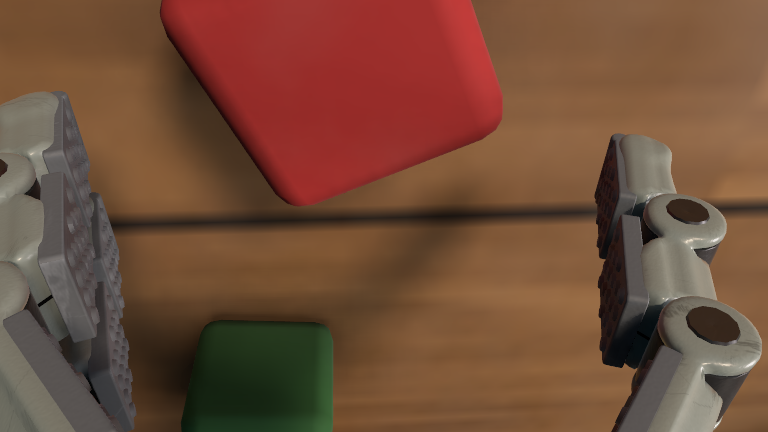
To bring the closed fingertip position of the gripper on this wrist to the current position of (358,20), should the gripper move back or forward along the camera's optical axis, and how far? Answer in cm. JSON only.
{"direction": "back", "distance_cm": 2.5}

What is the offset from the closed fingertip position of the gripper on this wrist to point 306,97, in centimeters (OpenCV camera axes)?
(-1.0, -1.5, -1.5)

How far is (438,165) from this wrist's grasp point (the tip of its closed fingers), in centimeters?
7.5

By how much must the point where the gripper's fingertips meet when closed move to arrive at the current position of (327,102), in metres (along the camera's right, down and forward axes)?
(-0.005, -0.014, -0.014)

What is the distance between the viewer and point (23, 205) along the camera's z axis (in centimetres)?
9.6

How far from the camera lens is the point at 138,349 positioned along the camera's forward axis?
0.873 feet

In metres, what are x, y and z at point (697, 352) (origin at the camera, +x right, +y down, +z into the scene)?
(0.047, 0.020, 0.092)

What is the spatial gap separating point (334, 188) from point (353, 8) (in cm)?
4.4

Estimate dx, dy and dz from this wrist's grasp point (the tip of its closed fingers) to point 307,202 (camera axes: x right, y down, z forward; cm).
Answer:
(-1.2, 0.7, 0.3)

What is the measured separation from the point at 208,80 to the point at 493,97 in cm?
6.1

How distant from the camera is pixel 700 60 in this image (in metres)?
0.20

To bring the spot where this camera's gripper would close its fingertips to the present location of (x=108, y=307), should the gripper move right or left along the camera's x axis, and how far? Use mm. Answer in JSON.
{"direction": "left", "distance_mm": 46}

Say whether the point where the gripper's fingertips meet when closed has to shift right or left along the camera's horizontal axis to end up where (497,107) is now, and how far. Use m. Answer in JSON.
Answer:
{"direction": "right", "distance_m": 0.032}

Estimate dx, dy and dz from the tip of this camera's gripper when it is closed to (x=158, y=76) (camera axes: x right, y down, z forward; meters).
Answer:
(-0.063, -0.032, 0.043)

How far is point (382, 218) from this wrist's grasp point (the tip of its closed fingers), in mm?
85

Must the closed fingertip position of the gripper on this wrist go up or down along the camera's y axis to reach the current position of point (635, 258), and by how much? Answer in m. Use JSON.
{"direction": "down", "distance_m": 0.018}

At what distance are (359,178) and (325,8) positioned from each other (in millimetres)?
41

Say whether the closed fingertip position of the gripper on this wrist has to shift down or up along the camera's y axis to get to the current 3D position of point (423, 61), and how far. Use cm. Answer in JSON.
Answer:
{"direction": "up", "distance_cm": 2.1}

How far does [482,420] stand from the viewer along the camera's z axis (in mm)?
317

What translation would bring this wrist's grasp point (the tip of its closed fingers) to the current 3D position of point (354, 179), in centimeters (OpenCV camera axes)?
(0.0, 0.2, -0.1)
